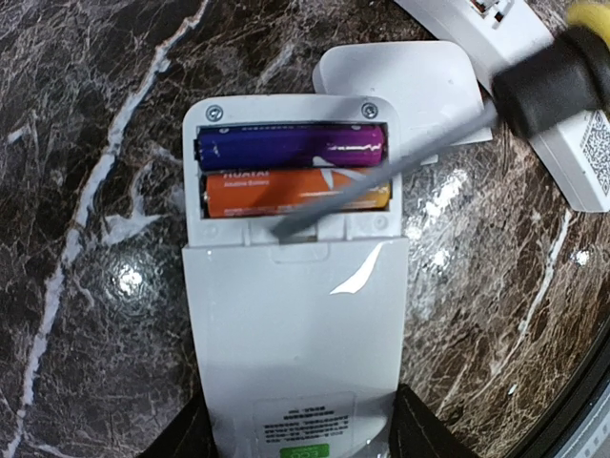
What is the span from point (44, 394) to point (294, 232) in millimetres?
115

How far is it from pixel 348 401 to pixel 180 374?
54mm

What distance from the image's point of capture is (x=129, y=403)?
93 millimetres

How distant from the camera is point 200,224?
0.073 m

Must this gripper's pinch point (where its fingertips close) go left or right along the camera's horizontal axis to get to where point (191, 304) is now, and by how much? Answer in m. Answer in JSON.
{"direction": "left", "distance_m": 0.028}

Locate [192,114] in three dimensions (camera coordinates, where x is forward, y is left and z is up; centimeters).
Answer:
(7.0, 2.4, 2.7)

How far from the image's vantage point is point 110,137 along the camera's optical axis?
86 millimetres

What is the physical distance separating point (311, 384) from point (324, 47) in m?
0.099

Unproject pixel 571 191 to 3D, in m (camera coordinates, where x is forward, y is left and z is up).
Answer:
(0.101, -0.113, 0.016)

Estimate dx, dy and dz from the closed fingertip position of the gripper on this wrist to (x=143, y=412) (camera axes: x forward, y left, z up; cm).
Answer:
(0.1, 5.6, -1.0)

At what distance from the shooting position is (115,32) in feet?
0.271

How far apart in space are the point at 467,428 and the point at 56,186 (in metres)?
0.186

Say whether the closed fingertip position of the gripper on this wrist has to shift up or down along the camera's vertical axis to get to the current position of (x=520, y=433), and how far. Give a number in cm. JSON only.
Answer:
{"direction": "down", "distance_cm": 5.2}

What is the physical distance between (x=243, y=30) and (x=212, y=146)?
0.154ft

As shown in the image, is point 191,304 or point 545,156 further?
point 545,156

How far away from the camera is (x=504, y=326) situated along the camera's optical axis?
0.362 ft

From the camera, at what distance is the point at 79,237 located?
0.087m

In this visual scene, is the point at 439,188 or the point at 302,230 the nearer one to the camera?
the point at 302,230

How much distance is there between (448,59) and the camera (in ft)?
0.287

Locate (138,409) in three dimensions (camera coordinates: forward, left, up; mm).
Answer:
(93, 55, -63)

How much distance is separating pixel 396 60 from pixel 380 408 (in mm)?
102

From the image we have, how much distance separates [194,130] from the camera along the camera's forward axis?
0.231 ft

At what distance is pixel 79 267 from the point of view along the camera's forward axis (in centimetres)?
8.8

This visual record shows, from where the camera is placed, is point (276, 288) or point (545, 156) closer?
point (276, 288)

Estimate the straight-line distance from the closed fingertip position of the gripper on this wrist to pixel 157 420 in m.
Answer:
0.053
